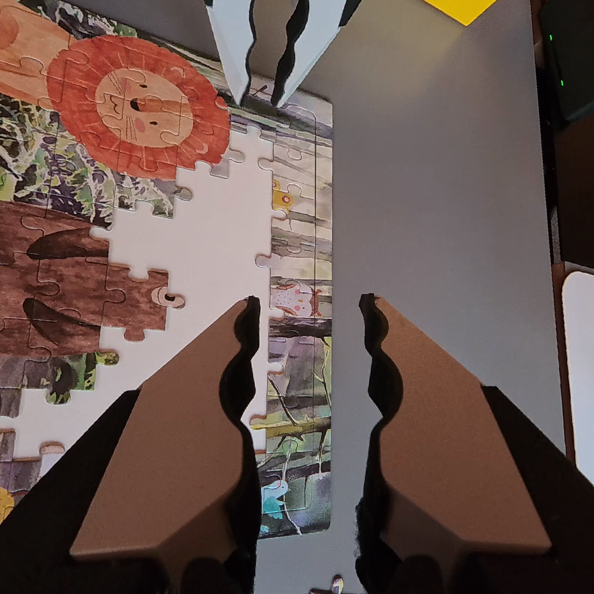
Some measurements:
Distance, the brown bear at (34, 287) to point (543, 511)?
I'd say 9 in.
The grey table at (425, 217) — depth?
It's roughly 13 in from the lens.
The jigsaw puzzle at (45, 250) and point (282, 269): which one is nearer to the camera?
That would be the jigsaw puzzle at (45, 250).
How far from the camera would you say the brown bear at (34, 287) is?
Roughly 9 in from the viewpoint.
